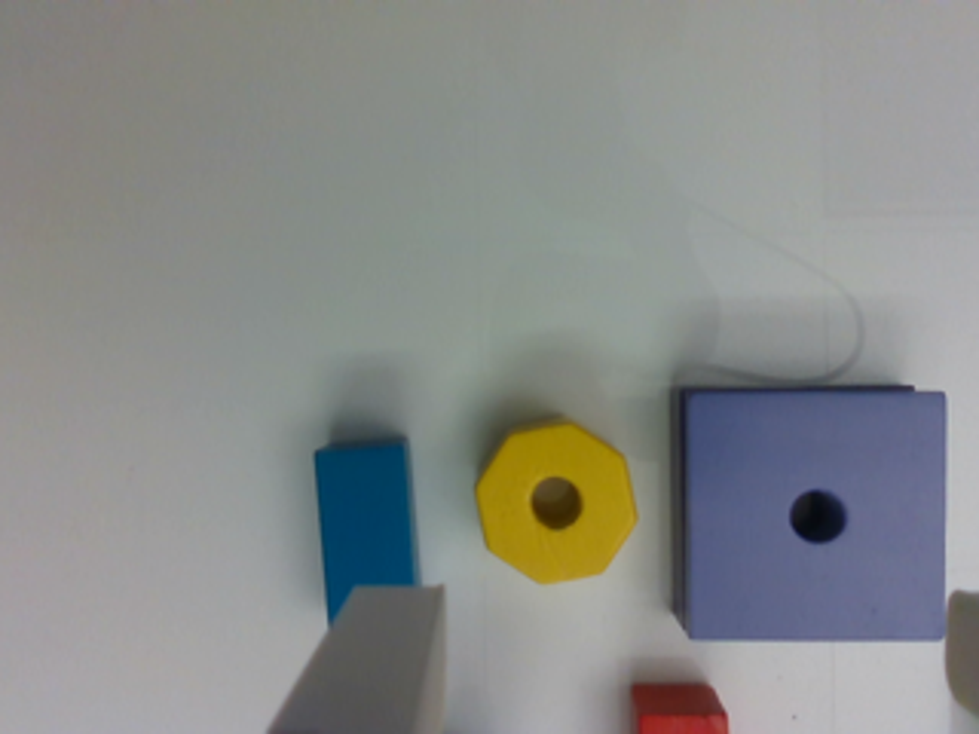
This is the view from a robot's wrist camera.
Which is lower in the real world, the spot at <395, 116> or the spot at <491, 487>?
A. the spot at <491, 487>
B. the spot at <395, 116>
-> B.
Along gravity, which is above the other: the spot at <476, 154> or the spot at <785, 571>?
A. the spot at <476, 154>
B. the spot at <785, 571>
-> B.
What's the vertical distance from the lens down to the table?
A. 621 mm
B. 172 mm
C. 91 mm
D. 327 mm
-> D.
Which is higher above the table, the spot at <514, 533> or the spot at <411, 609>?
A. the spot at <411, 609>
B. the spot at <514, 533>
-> A.
